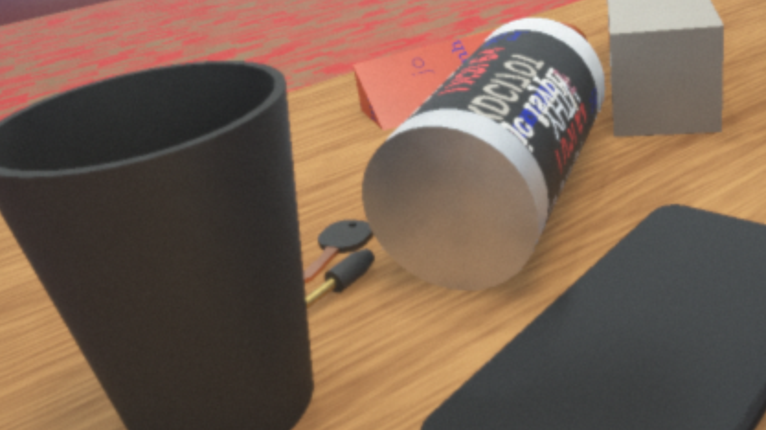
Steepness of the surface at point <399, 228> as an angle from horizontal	90 deg
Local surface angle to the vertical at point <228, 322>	7 deg
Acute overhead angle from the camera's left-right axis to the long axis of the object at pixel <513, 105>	65 deg
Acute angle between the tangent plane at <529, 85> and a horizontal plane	34 deg
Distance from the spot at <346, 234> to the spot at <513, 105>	0.10 m
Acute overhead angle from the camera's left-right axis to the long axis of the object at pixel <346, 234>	62 deg
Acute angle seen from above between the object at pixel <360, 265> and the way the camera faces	45 deg
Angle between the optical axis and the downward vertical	62 deg
